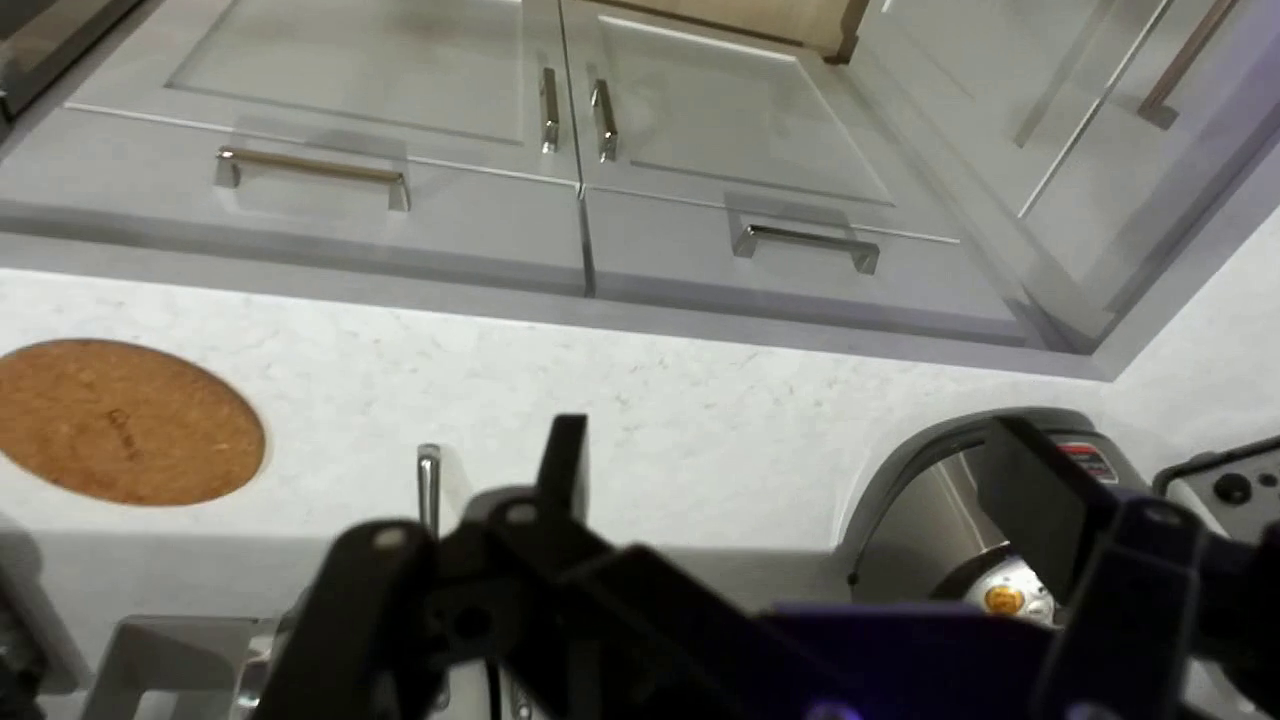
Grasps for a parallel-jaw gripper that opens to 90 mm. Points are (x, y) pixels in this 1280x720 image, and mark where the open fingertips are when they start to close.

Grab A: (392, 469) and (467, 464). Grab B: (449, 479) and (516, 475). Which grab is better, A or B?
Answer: A

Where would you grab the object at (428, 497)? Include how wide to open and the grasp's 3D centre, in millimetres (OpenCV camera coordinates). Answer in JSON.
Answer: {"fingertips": [[407, 475], [453, 475]], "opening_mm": 37, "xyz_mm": [-182, 97, 620]}

